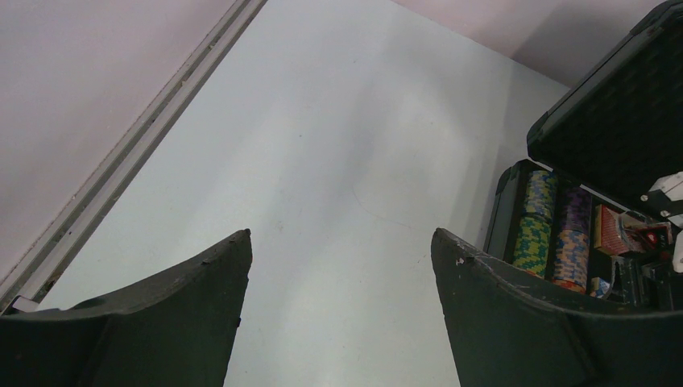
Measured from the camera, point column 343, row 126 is 0.474 metres away.
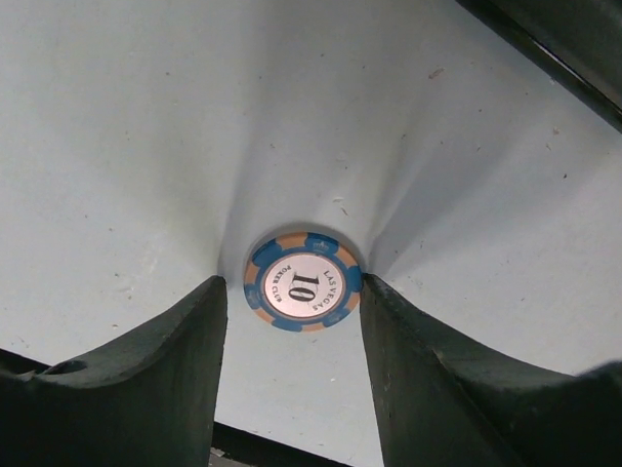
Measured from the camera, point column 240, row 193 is 0.133 metres away.
